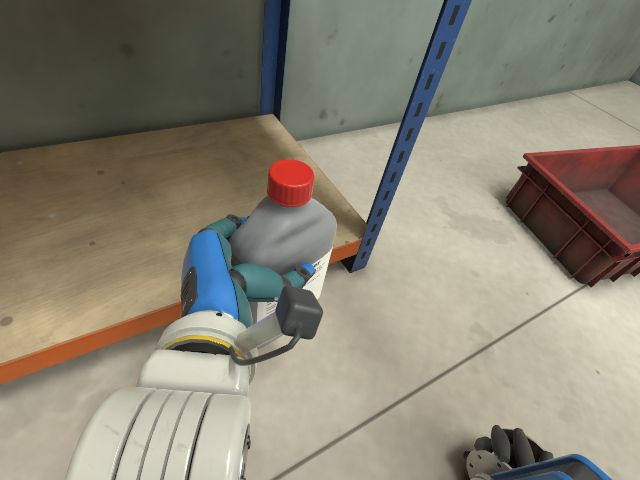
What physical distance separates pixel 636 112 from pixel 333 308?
1.761 m

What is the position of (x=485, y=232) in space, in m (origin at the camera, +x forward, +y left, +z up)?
(0.900, -0.401, 0.018)

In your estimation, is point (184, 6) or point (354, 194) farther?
point (354, 194)

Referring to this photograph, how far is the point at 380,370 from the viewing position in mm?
617

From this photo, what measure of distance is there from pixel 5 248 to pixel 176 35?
0.468 metres

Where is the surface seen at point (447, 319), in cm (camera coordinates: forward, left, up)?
(70.8, -24.3, -15.2)

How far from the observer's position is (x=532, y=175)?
89.5 cm

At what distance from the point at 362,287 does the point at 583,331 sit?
17.78 inches

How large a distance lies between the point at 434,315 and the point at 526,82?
118.2 centimetres

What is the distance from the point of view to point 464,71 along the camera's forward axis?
119.4cm

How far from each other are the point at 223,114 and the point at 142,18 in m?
0.248

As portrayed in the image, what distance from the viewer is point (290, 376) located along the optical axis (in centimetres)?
58.6

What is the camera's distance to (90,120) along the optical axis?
0.727 m

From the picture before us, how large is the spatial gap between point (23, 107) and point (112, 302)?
0.423 m

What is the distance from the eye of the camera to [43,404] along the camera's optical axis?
19.93 inches

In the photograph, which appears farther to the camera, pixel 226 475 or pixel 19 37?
pixel 19 37

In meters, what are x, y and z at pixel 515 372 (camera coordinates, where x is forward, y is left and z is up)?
(0.654, -0.344, -0.233)

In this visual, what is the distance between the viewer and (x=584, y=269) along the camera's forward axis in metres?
0.810

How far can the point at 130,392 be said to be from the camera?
18.2 cm

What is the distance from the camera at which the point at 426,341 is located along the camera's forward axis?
668mm

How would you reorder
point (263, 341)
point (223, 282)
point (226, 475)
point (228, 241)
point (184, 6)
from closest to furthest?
1. point (226, 475)
2. point (263, 341)
3. point (223, 282)
4. point (228, 241)
5. point (184, 6)

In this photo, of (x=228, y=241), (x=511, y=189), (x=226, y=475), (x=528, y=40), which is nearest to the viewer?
(x=226, y=475)

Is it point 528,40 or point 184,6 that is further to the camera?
point 528,40
